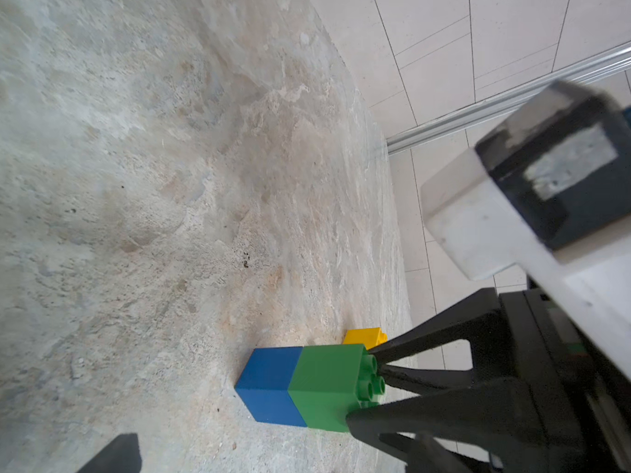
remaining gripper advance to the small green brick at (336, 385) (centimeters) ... 5.3
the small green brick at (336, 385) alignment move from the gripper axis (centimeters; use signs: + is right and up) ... [3.3, -3.3]
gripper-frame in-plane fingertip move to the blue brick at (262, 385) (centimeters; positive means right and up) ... [-0.6, -4.7]
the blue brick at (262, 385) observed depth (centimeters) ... 17.6
